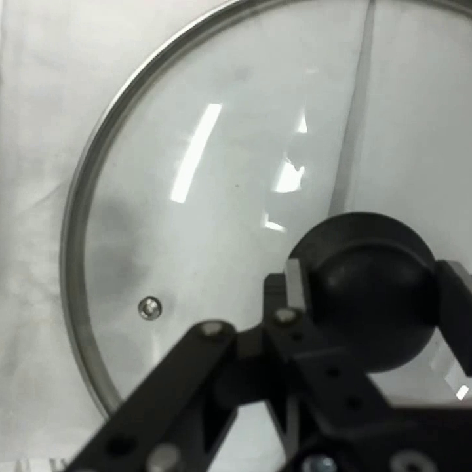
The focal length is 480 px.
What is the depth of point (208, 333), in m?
0.117
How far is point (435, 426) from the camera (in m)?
0.092
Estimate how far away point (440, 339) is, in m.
0.212
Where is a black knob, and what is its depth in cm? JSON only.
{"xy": [369, 282], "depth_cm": 15.5}
